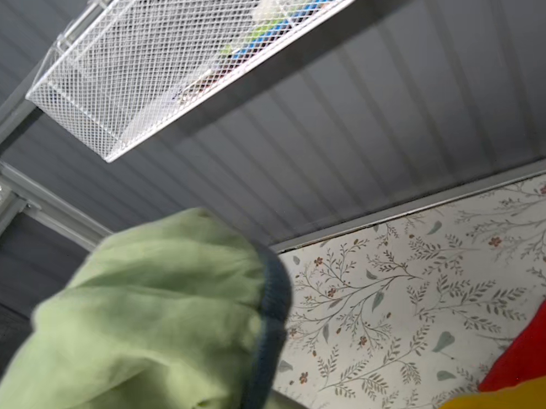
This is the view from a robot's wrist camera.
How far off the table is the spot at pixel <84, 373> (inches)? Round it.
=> It's 16 in up.
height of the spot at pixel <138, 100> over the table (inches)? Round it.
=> Its height is 15 in.
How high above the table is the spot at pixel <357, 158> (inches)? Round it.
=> Its height is 4 in.
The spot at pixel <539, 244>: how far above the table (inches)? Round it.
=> Its height is 0 in.
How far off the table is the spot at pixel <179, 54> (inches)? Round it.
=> Its height is 15 in.
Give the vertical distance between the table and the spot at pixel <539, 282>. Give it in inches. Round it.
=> It's 0 in up.
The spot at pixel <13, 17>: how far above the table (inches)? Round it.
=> Its height is 20 in.
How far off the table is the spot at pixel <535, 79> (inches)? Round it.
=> Its height is 4 in.
